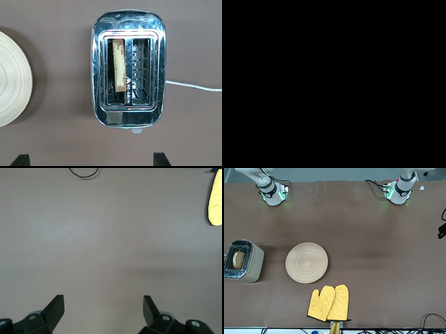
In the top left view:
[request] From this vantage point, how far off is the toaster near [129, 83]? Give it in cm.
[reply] 43.9 cm
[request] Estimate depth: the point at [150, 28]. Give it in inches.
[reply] 16.3 in
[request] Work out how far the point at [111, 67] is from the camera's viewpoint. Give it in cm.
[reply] 45.9 cm
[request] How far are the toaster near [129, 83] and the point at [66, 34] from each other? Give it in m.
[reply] 0.270 m
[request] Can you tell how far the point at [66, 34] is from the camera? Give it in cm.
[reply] 59.7 cm
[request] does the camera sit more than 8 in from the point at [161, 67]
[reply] yes
